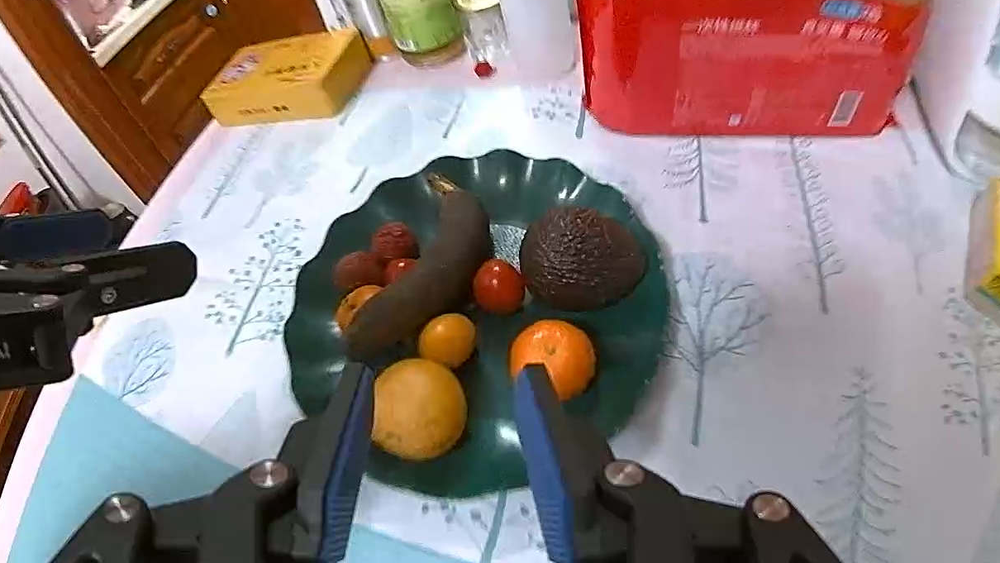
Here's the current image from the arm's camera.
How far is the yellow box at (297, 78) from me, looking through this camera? 48.2 centimeters.
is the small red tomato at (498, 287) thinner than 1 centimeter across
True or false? false
